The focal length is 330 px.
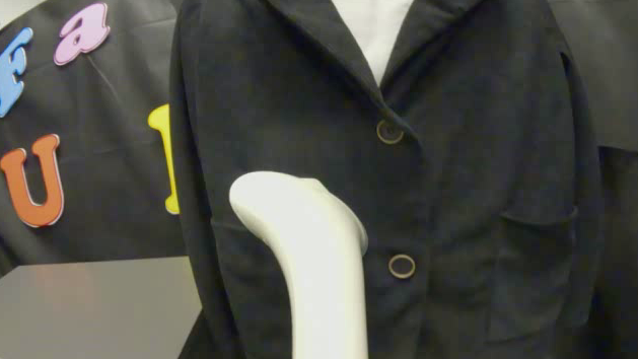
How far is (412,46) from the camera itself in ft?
0.79

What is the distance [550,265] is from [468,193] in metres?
0.11

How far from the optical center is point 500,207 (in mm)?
242

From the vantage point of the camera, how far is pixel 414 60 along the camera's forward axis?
0.803 ft

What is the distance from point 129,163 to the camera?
2.399ft

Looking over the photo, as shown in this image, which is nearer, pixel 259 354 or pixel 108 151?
pixel 259 354

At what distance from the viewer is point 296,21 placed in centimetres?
22.3

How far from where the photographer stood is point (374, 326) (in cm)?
24.8

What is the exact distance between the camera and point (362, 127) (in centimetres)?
24.3

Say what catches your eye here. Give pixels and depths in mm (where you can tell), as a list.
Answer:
- grey cabinet (85, 338): 261 mm
- white garment (374, 8)
- dark jacket (390, 165): 245 mm
- garment steamer (326, 358): 100 mm

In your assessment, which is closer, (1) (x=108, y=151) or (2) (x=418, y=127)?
(2) (x=418, y=127)

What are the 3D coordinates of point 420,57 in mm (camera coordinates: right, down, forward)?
(79, -121, 244)

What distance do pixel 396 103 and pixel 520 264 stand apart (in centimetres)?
18.8

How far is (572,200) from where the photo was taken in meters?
0.24

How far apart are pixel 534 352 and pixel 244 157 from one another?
34.7 cm

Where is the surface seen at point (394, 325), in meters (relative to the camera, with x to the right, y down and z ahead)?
(0.064, 0.140, 0.246)

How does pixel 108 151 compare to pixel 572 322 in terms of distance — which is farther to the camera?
pixel 108 151

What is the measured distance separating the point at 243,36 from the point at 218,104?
0.07 m
